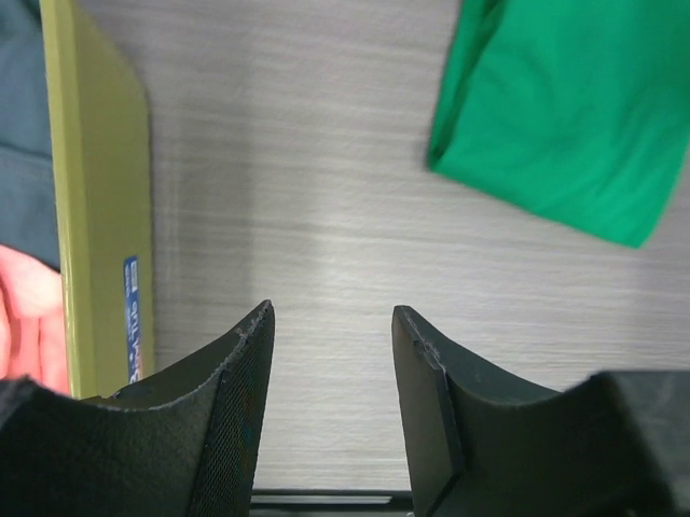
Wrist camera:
- What's the z-distance of point column 292, row 237 from the camera?
- Approx. 344 millimeters
- In terms of depth, which comes first from the camera: point column 37, row 158 or point column 342, row 165?
- Point column 37, row 158
- What's the depth to point column 189, row 263?
- Approx. 335 millimeters
- Estimate the camera's range to point column 400, row 185.
- Approx. 351 millimeters
- Can you tell how far point column 300, row 155 is from the camera?
- Approx. 338 millimeters
- What depth would a depth sensor at the camera report for point column 540, row 185?
- Approx. 336 millimeters
